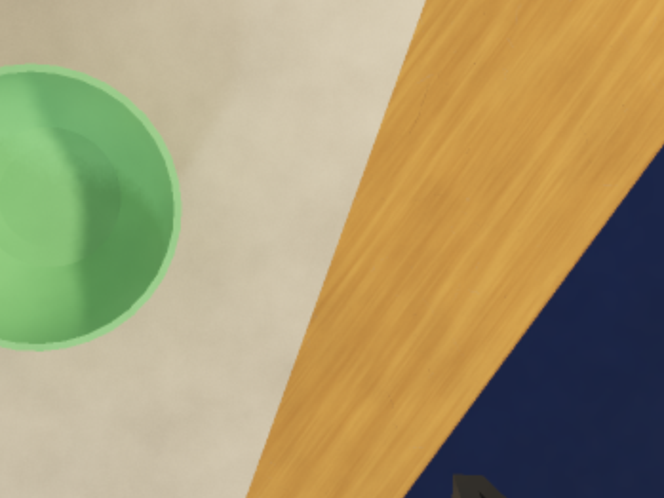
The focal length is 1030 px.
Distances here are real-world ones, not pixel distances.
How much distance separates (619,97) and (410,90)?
0.099 metres

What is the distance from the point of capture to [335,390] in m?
0.483

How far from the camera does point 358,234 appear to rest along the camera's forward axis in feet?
1.548

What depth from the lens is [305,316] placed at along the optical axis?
1.553ft

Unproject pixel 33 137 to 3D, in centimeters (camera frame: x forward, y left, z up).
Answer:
(43.9, 12.9, 4.8)

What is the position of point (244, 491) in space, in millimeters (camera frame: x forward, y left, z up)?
(483, 41, -112)

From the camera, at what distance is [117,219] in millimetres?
449

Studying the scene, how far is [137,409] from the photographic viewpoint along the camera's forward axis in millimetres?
469

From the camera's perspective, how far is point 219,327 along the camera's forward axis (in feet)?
1.538

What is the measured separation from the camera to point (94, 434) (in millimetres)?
468

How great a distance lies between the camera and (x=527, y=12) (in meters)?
0.466

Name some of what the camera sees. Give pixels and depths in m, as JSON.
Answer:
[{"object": "bowl", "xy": [33, 208], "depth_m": 0.444}]
